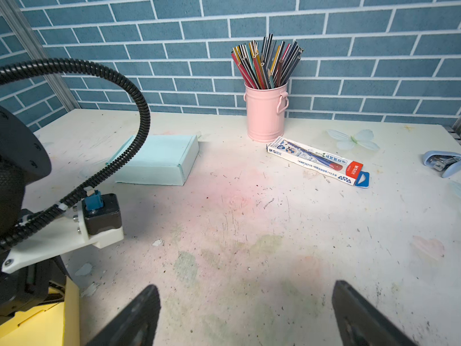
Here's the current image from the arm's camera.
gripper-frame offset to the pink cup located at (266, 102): right: 5.4 centimeters / up: 4.0 centimeters / forward: 37.2 centimeters
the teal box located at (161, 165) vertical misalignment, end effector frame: down: 5.3 centimeters
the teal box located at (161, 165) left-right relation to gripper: left
